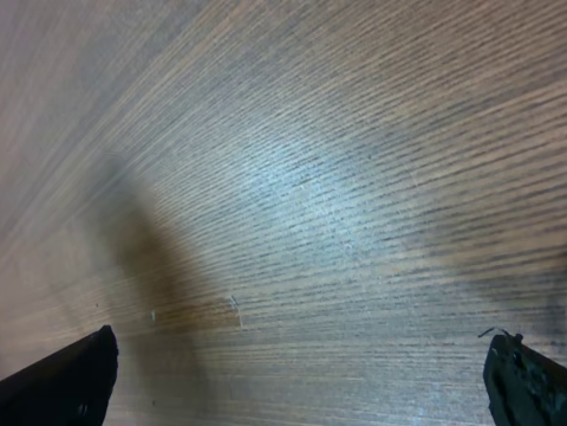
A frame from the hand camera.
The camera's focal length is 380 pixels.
**I'd like to know which is nearer the camera: the surface at [239, 78] or the surface at [470, 231].**
the surface at [470, 231]

**I'd like to know which is nearer the camera: the surface at [266, 70] or the surface at [254, 378].**
the surface at [266, 70]

**I'd like to know which is nearer the camera: the surface at [45, 85] or the surface at [232, 318].**
the surface at [232, 318]

**What distance separates the surface at [454, 370] from the camera?**
approximately 0.132 meters

**how far the surface at [239, 78] from the surface at [454, 370]**
approximately 0.154 meters

